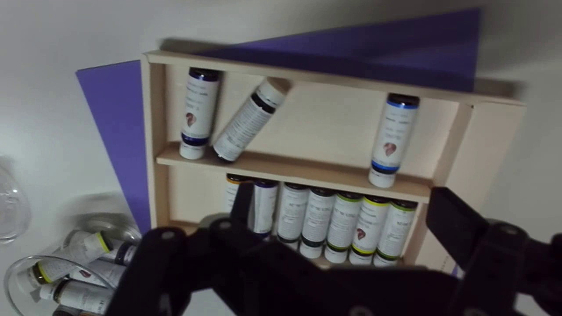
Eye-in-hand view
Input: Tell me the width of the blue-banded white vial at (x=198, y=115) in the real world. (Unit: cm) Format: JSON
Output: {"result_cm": 2.2}
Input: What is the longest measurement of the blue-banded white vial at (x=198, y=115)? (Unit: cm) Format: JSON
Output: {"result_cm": 7.8}
